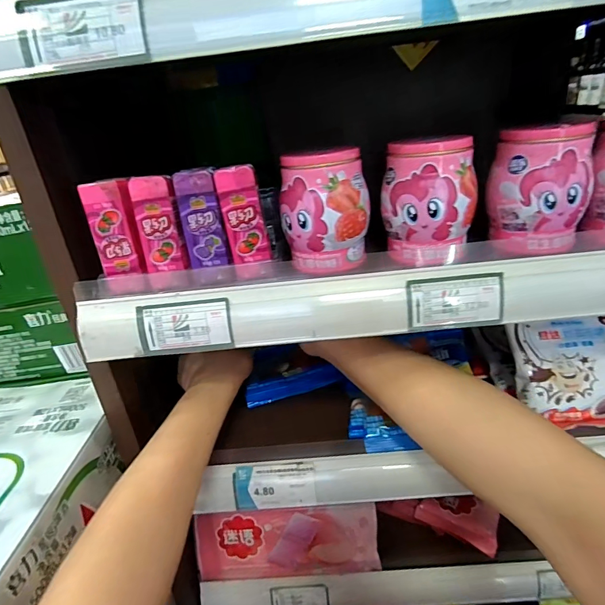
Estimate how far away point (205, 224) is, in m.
0.259
